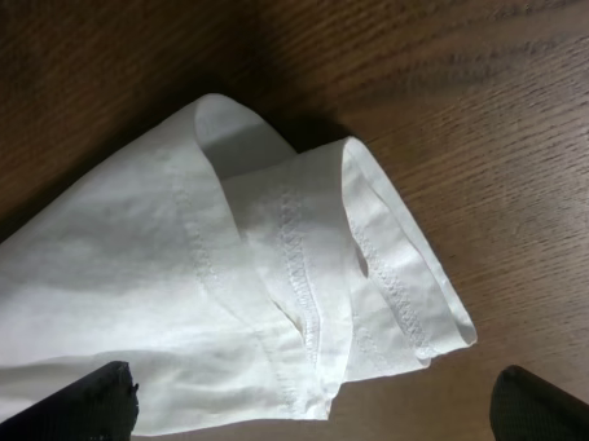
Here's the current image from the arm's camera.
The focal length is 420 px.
### If the gripper moves 100 mm in the direction it points, is it still short of the white fabric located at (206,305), or not?
No

### Say whether the white fabric is left of the gripper.
Yes

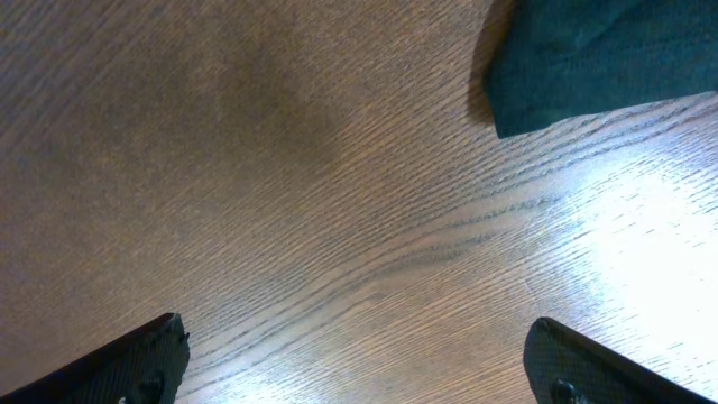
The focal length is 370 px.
### If the gripper moves 36 mm in the direction it points, is it still short of the dark slate garment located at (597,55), or not?
Yes

### Say whether the dark slate garment is left of the gripper.
No

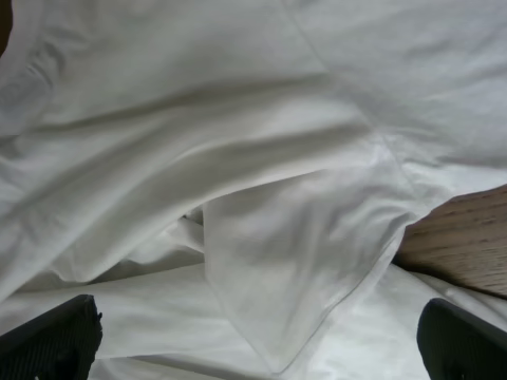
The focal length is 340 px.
### If the gripper moves 200 mm in the direction it points, is it still short of the white cloth located at (310,115), or not?
No

### Say whether the white cloth located at (310,115) is left of the gripper.
No

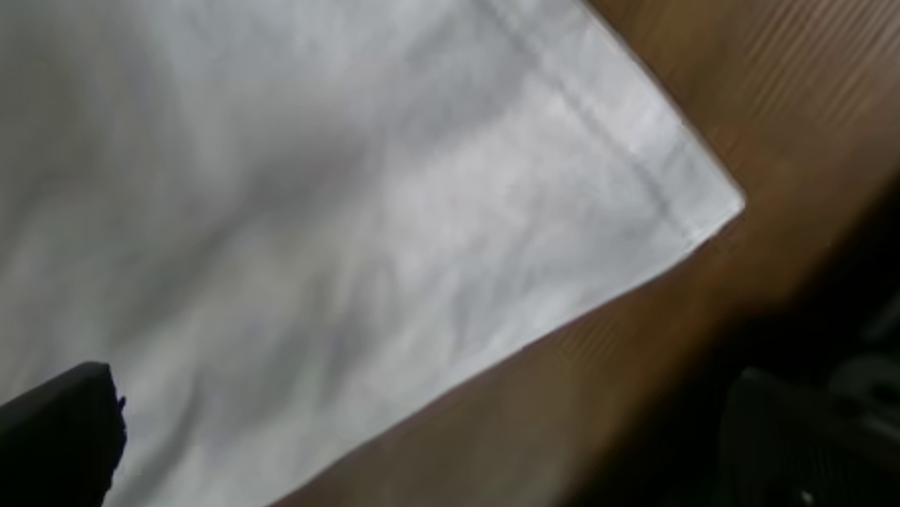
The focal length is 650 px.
### If the gripper moves 200 mm in the direction it points, is it still short of the white cloth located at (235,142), or not?
No

### Say whether the white cloth is left of the gripper.
Yes

